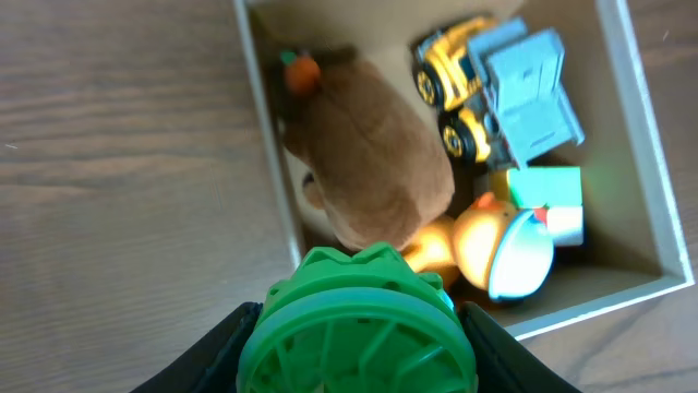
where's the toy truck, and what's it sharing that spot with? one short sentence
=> The toy truck is in the box along with a brown plush and other toys.
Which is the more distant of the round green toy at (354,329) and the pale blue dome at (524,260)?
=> the pale blue dome
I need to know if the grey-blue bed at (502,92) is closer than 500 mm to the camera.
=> yes
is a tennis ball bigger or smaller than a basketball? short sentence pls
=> A tennis ball is smaller than a basketball.
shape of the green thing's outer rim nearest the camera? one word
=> round
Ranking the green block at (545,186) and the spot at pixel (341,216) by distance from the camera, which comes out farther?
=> the green block at (545,186)
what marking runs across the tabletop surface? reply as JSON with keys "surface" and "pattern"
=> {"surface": "tabletop", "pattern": "wood grain"}
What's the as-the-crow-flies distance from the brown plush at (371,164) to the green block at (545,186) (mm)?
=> 121 mm
